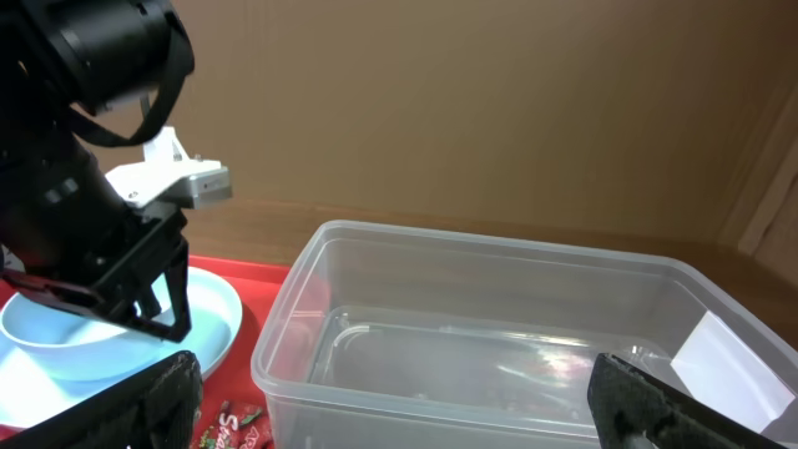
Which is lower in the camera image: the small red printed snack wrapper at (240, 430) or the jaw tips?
the small red printed snack wrapper at (240, 430)

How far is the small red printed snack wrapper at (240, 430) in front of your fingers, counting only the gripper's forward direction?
11.0 centimetres

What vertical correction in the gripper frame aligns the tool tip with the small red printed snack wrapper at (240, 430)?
down 16.1 centimetres

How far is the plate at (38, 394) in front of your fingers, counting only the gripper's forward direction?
13.2 centimetres

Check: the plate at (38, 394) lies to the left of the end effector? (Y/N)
Y

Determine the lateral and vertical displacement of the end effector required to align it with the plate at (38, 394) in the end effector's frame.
left 25.0 centimetres, down 15.4 centimetres

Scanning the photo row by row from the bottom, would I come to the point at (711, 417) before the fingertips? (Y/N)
Y

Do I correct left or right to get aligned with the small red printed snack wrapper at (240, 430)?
left

